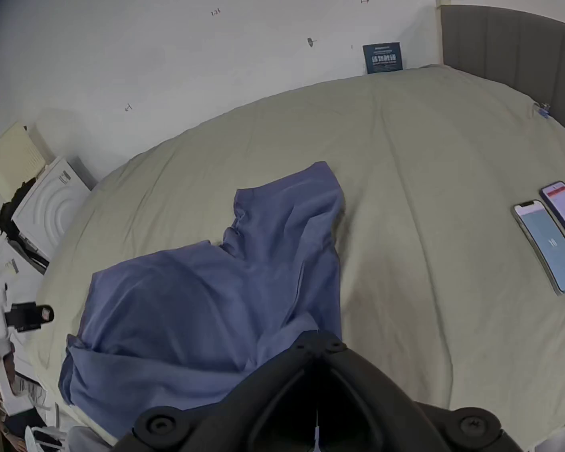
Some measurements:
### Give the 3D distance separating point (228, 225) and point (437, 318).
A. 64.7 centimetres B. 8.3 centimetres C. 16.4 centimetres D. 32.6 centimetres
D

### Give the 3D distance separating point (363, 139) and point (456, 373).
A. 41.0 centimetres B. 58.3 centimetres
A

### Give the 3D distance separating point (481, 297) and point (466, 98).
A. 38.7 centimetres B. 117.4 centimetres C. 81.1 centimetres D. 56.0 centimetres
D

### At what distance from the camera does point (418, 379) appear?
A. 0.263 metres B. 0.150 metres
B

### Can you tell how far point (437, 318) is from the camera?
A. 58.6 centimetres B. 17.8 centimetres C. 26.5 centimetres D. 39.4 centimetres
B

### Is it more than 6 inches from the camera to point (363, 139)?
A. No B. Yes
B

